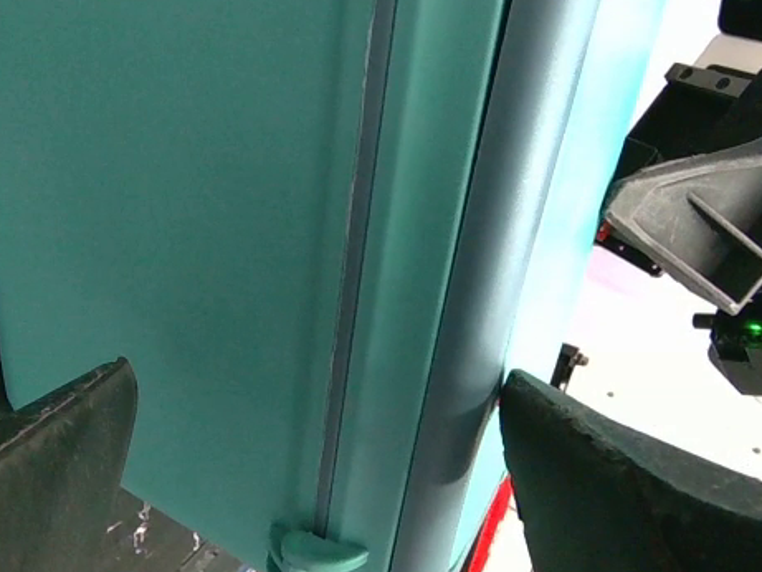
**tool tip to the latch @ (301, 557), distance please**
40 millimeters.

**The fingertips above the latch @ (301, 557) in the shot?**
Yes.

